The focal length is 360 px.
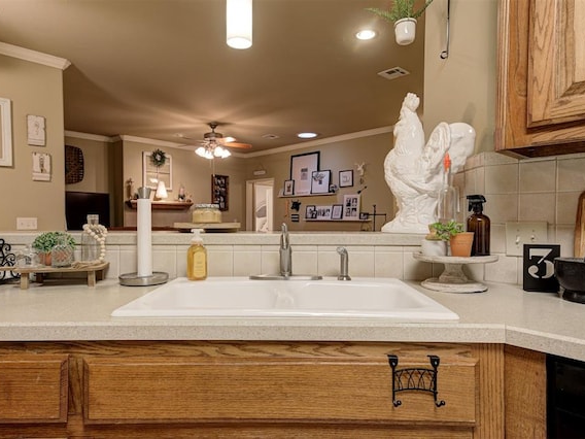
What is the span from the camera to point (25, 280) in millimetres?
1214

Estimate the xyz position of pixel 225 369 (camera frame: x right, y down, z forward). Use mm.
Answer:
(-150, 333, 806)

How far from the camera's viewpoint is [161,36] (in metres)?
2.77

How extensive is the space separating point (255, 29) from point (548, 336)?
2636mm

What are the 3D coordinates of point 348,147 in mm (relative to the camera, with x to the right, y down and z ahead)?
(930, -1190, 6067)

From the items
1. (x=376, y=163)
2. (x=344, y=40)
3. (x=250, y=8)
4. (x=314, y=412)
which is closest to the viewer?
(x=314, y=412)

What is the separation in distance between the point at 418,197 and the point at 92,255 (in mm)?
1280

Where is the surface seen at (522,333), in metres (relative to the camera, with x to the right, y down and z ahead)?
(0.48, 0.24, 0.77)

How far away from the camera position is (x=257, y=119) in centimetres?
503

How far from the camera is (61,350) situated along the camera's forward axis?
82 centimetres

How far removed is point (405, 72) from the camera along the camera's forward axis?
3.44 m

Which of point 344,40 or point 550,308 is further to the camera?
point 344,40

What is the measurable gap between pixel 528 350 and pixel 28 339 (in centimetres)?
110

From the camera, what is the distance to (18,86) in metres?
2.92

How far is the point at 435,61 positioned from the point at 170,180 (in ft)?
18.6

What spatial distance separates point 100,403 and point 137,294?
372 millimetres

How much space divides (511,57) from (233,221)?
23.0 ft

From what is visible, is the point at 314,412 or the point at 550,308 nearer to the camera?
the point at 314,412

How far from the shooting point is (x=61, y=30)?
2.64 m

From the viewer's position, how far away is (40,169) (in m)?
3.05

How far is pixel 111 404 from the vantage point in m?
0.80

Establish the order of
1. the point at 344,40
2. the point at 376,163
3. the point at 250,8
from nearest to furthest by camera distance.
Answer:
the point at 250,8 < the point at 344,40 < the point at 376,163

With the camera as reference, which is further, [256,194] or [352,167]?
[256,194]
